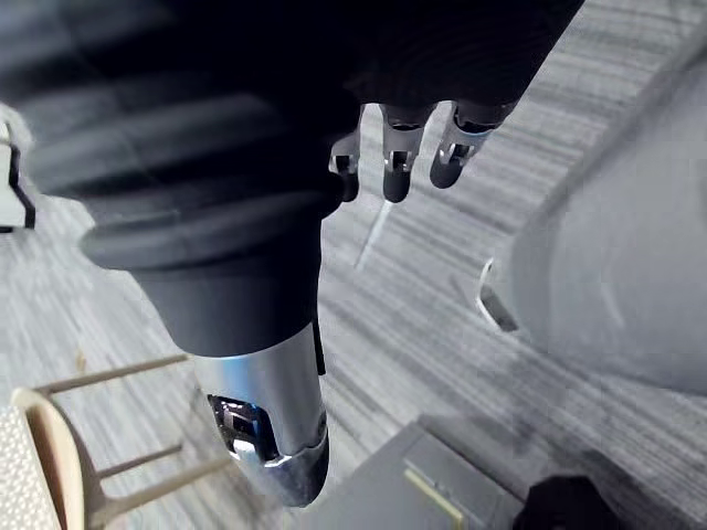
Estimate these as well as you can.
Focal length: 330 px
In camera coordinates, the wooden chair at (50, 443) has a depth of 553mm.
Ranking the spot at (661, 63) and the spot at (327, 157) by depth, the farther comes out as the spot at (661, 63).
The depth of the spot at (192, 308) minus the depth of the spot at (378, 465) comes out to -425mm.
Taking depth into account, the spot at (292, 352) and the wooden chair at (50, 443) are 730mm apart.
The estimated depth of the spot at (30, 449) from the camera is 536mm.
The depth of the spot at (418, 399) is 617mm.
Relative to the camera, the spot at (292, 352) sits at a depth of 62mm.
